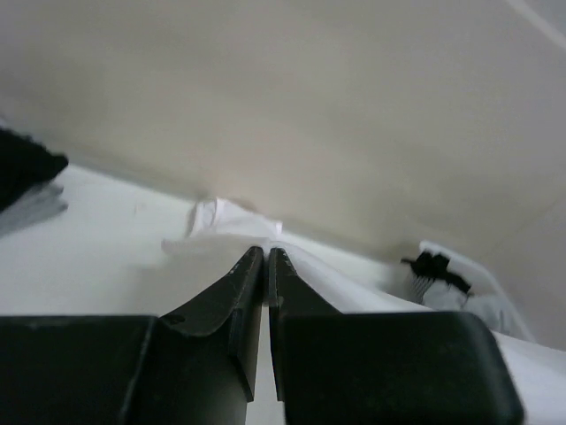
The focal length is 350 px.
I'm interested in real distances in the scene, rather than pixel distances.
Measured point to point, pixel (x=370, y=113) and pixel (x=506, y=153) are thirty-one centimetres apart.
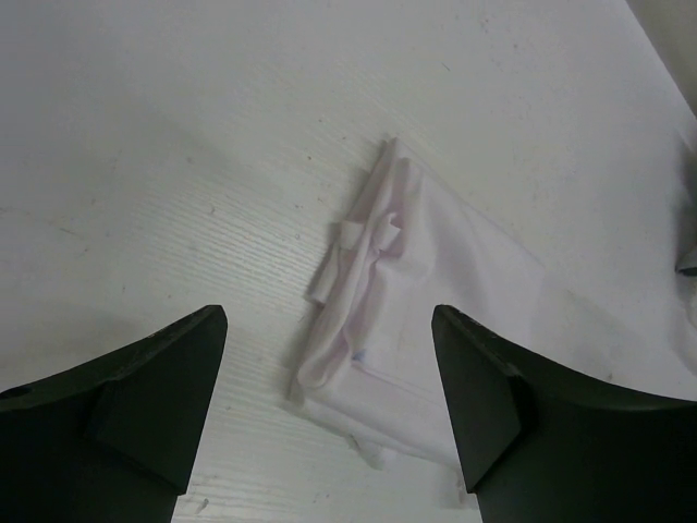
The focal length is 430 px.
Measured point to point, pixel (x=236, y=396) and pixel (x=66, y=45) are seventeen centimetres apart.
